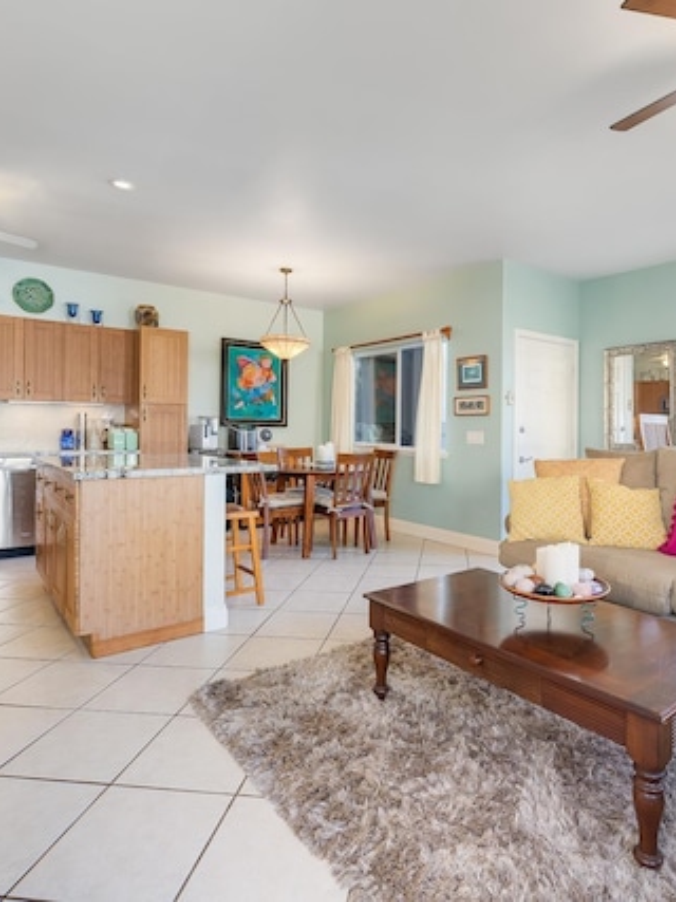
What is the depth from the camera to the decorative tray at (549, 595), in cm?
180.0
